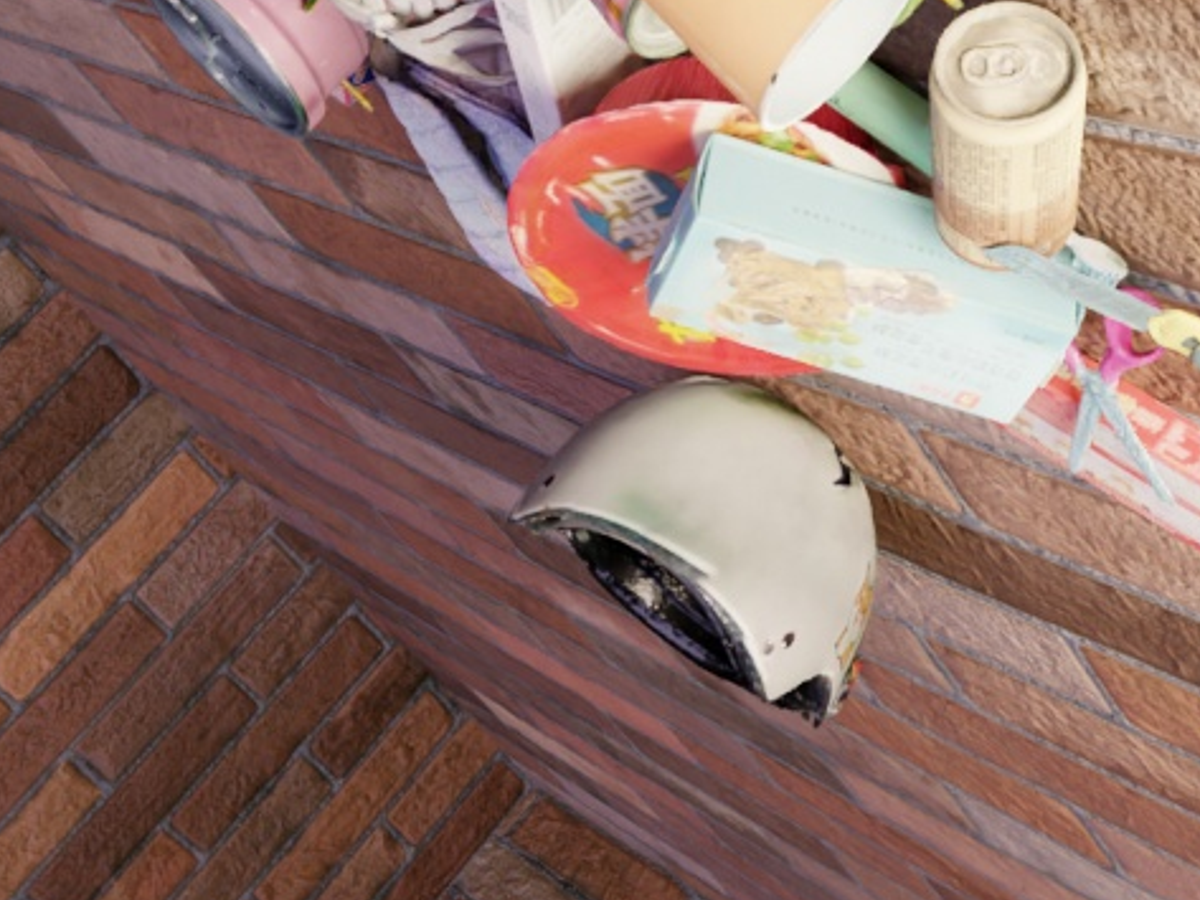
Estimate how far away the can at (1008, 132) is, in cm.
90.3
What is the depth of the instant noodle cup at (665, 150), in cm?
105.5
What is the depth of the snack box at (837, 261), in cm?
99.1
